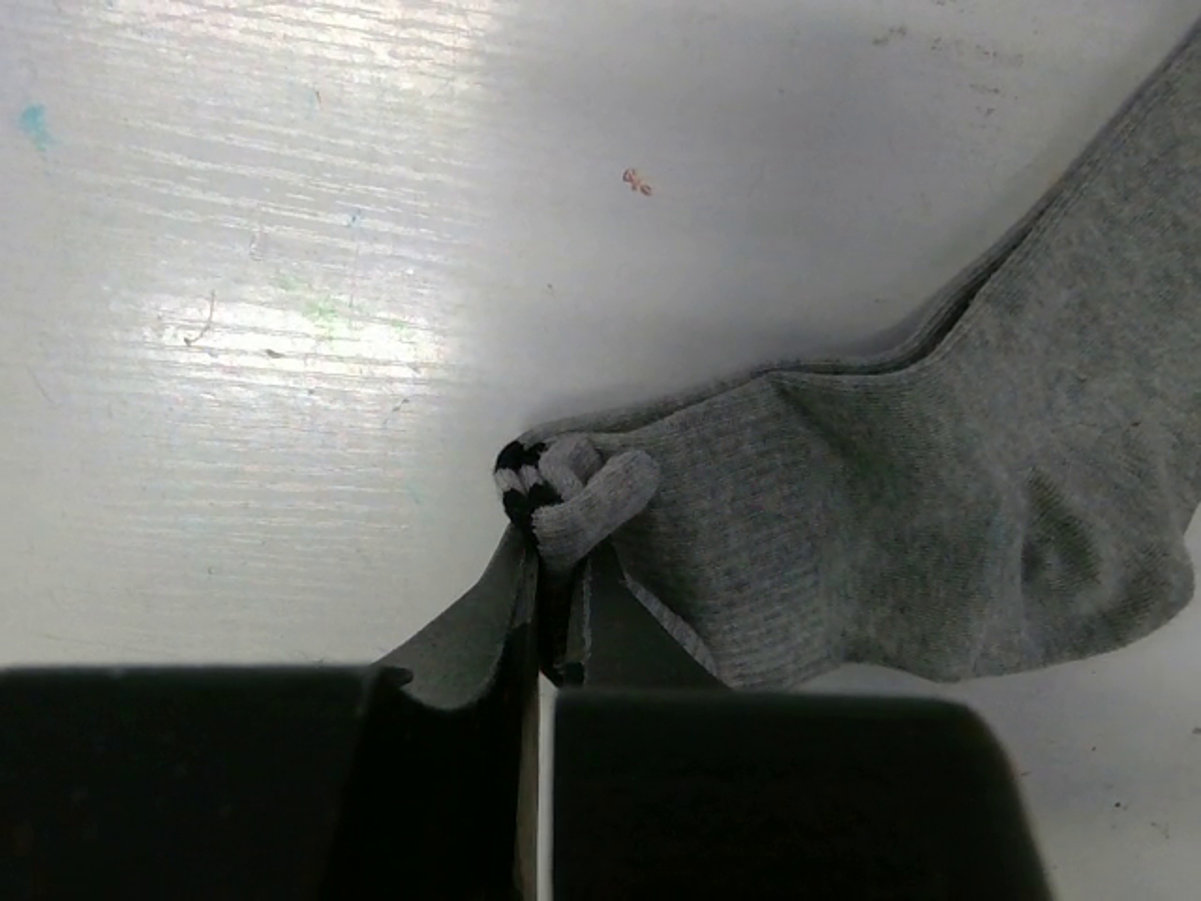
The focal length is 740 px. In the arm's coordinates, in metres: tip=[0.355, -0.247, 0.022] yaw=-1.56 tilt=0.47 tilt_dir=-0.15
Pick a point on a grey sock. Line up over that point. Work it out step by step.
Grey sock: pixel (901, 507)
Where the gripper would land: (566, 512)
Gap right in the image ≈ 0.073 m
Gap up in the image ≈ 0.002 m
Image right, in the arm's axes = (cos(yaw), sin(yaw)) = (cos(-1.56), sin(-1.56)) = (0.011, -1.000)
Image up, in the arm's axes = (-sin(yaw), cos(yaw)) = (1.000, 0.011)
Move = gap right × image right + gap up × image up = 0.073 × (0.011, -1.000) + 0.002 × (1.000, 0.011) = (0.003, -0.073) m
Target = tip + move = (0.355, -0.247) + (0.003, -0.073) = (0.358, -0.320) m
Length of the move = √(0.003² + (-0.073)²) = 0.073 m
Lined up already (within 0.02 m)? 0.073 ≥ 0.02, so no
